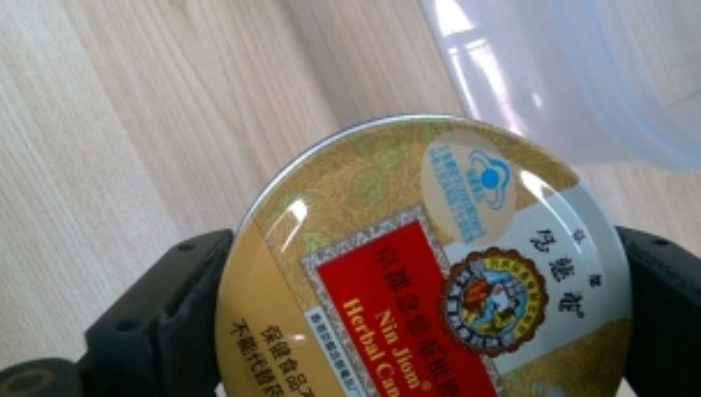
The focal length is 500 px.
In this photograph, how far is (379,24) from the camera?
206mm

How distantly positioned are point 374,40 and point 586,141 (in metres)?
0.102

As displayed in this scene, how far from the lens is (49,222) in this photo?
7.58 inches

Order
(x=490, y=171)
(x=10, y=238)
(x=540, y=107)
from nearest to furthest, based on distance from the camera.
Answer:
(x=490, y=171)
(x=10, y=238)
(x=540, y=107)

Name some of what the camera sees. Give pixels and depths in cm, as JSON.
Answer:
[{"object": "desk", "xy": [95, 118], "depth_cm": 19.4}]

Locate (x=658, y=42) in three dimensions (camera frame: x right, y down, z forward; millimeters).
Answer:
(137, -69, 218)

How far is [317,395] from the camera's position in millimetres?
78

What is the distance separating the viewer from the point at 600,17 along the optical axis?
0.215m

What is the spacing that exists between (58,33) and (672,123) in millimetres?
256

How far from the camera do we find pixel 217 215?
19.9 centimetres

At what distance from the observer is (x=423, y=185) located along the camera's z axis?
7.5 cm

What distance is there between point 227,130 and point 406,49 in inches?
3.12

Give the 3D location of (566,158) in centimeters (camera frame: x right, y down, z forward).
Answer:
(9.4, -1.7, 21.4)

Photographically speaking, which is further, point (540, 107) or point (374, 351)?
point (540, 107)

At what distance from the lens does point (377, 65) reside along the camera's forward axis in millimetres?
206

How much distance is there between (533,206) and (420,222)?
18 millimetres

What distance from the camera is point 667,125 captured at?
0.720ft

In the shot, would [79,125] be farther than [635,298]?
Yes
